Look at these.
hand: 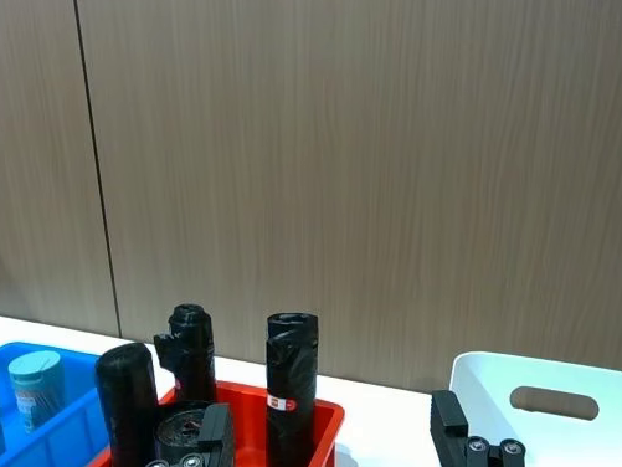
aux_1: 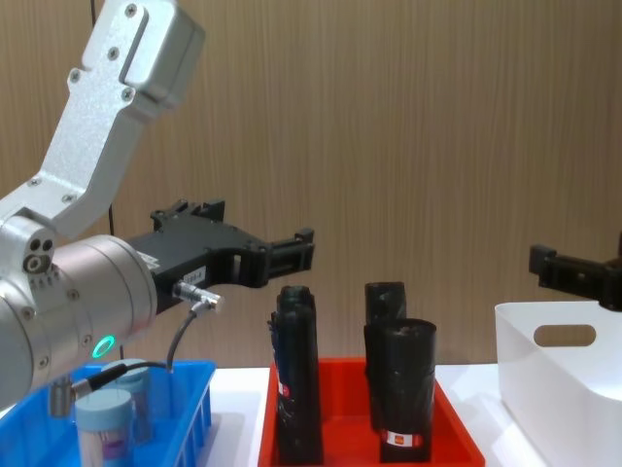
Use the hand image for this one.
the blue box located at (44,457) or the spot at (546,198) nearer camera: the blue box located at (44,457)
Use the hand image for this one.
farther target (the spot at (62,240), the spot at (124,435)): the spot at (62,240)
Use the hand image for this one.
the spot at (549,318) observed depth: 52.9 cm
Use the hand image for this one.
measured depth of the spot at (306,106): 56.0 cm
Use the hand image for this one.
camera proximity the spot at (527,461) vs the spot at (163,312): the spot at (527,461)
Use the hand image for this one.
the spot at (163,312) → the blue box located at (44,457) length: 29.1 cm
